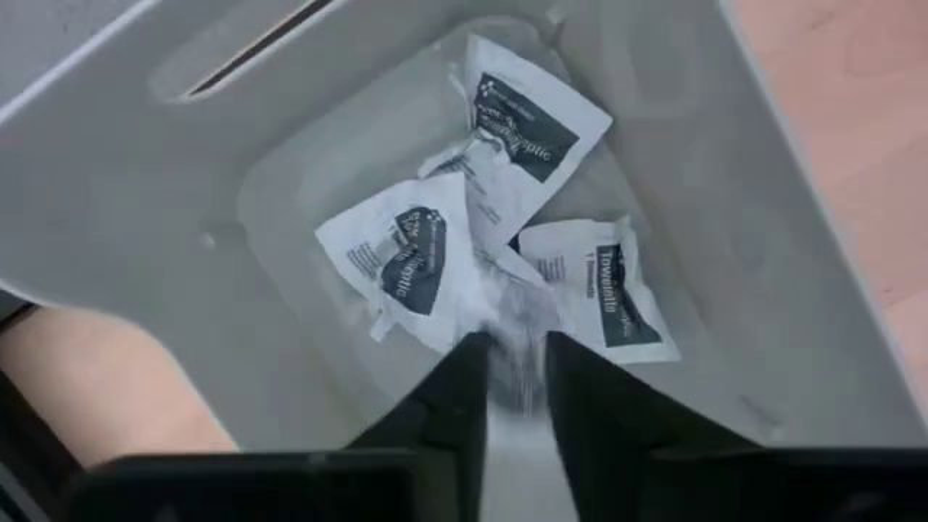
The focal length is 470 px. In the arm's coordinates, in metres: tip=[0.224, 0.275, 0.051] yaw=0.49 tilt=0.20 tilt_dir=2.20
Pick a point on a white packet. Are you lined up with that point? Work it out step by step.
White packet: pixel (582, 251)
Where the gripper would land: (506, 320)
Error right in the image ≈ 0.025 m
Error up in the image ≈ 0.017 m
Image right, in the arm's axes = (cos(yaw), sin(yaw)) = (cos(0.49), sin(0.49)) = (0.882, 0.471)
Image up, in the arm's axes = (-sin(yaw), cos(yaw)) = (-0.471, 0.882)
Move = error right · image right + error up · image up = 0.025 · (0.882, 0.471) + 0.017 · (-0.471, 0.882) = (0.014, 0.027) m
New position = tip + move = (0.224, 0.275) + (0.014, 0.027) = (0.238, 0.302) m
Length of the move = √(0.014² + 0.027²) = 0.030 m
Lined up (within 0.02 m)? 0.030 ≥ 0.02, so no
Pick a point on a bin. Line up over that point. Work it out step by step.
Bin: pixel (150, 237)
Where the gripper would land: (506, 320)
Error right in the image ≈ -0.094 m
Error up in the image ≈ 0.025 m
Image right, in the arm's axes = (cos(yaw), sin(yaw)) = (cos(0.49), sin(0.49)) = (0.882, 0.471)
Image up, in the arm's axes = (-sin(yaw), cos(yaw)) = (-0.471, 0.882)
Move = error right · image right + error up · image up = -0.094 · (0.882, 0.471) + 0.025 · (-0.471, 0.882) = (-0.095, -0.022) m
New position = tip + move = (0.224, 0.275) + (-0.095, -0.022) = (0.129, 0.253) m
Length of the move = √((-0.095)² + (-0.022)²) = 0.098 m
Lined up before the move (within 0.02 m)? 0.098 ≥ 0.02, so no
